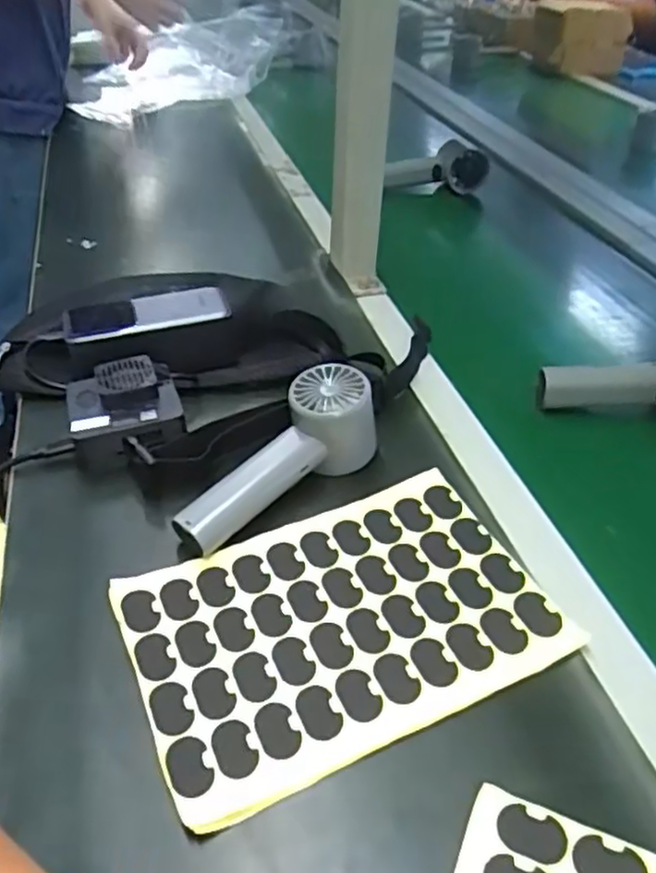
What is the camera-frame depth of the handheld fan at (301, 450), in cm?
46.0
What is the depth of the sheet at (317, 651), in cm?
38.8
